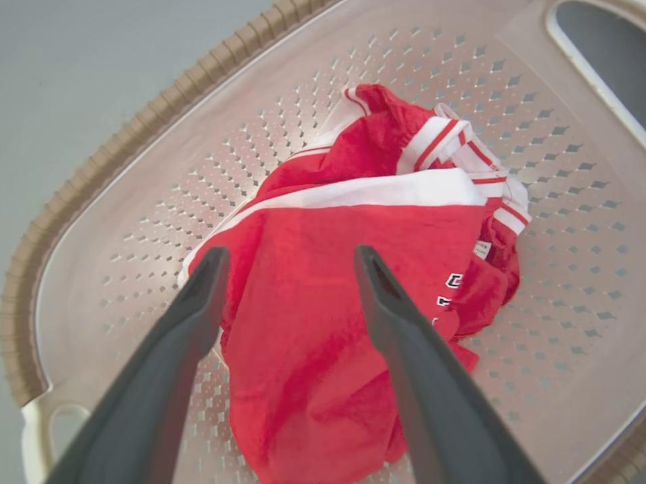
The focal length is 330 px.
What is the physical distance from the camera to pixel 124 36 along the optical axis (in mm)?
285

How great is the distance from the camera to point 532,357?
19.1cm

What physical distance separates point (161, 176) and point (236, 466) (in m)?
0.17

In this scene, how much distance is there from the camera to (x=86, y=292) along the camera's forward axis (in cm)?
15.9

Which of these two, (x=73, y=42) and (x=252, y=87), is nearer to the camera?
(x=252, y=87)

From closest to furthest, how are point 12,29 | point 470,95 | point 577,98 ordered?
point 577,98 < point 470,95 < point 12,29

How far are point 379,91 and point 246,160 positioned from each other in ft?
0.30

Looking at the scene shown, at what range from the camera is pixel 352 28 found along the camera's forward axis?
0.17m

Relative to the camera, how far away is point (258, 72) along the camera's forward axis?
0.16m

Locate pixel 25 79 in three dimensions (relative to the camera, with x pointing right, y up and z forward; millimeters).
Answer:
(-286, 157, 282)

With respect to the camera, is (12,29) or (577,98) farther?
(12,29)

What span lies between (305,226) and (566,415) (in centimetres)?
15.4

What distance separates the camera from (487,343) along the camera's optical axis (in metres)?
0.22

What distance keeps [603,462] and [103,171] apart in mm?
238

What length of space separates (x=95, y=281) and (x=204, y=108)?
107 millimetres

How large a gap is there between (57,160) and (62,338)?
0.738ft

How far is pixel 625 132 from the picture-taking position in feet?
0.51

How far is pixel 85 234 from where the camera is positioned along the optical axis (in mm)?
147

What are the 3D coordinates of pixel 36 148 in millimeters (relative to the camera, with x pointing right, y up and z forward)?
(-271, 89, 283)

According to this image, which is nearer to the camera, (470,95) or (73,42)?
(470,95)

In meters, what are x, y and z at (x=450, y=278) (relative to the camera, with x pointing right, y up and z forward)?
(0.067, -0.019, 0.176)

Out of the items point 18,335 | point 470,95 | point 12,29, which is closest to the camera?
point 18,335

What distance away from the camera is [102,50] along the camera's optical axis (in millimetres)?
284
